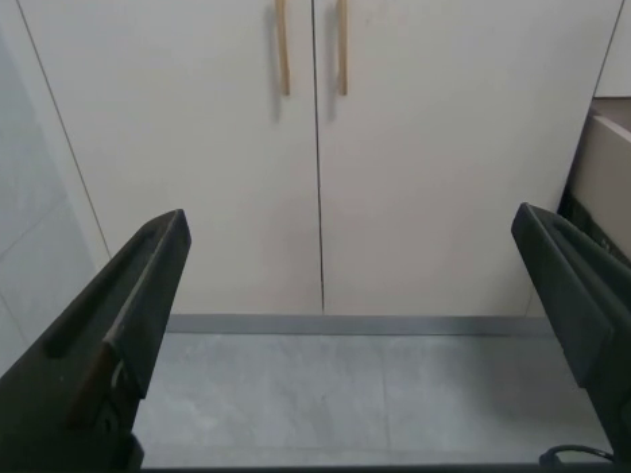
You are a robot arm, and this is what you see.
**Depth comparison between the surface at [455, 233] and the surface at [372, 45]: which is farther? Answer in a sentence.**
I'd go with the surface at [455, 233].

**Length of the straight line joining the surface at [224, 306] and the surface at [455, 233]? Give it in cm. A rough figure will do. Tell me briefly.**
Estimated: 49 cm.

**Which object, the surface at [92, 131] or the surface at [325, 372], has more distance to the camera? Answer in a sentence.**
That would be the surface at [325, 372].

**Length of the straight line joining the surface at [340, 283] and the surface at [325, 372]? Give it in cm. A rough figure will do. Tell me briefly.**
About 22 cm.

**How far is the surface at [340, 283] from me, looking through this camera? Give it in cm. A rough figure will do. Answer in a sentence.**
Its depth is about 88 cm.

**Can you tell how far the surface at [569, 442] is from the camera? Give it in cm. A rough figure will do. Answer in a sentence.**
Its depth is about 80 cm.

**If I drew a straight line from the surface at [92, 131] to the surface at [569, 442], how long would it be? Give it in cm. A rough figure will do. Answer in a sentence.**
The distance is about 101 cm.

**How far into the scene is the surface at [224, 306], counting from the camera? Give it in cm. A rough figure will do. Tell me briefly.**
Close to 93 cm.

